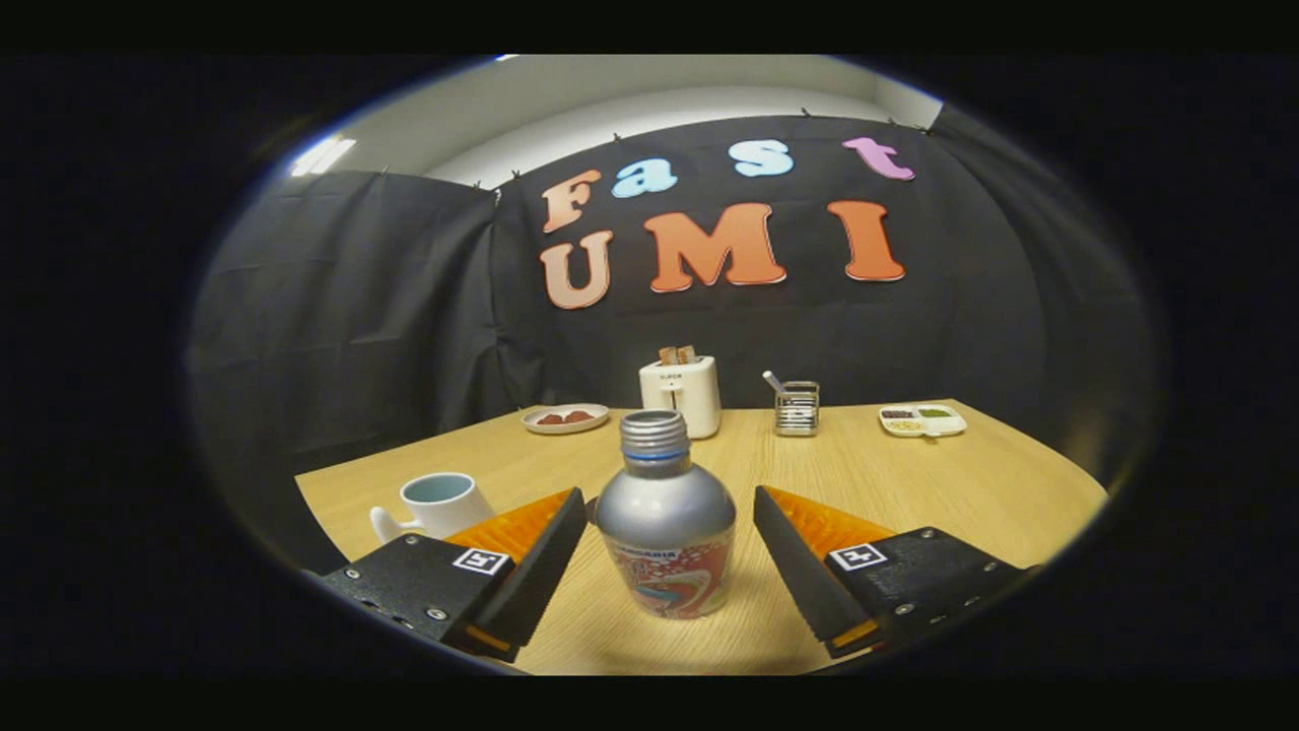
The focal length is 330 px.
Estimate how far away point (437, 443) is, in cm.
67.6
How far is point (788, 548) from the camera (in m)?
0.106
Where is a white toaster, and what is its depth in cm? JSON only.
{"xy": [681, 394], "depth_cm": 60.1}
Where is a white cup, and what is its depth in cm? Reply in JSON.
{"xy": [438, 504], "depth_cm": 21.9}
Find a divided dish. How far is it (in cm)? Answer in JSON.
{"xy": [921, 419], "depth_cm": 48.0}
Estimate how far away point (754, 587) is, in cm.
20.4
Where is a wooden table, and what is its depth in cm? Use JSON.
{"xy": [913, 487], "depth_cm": 29.9}
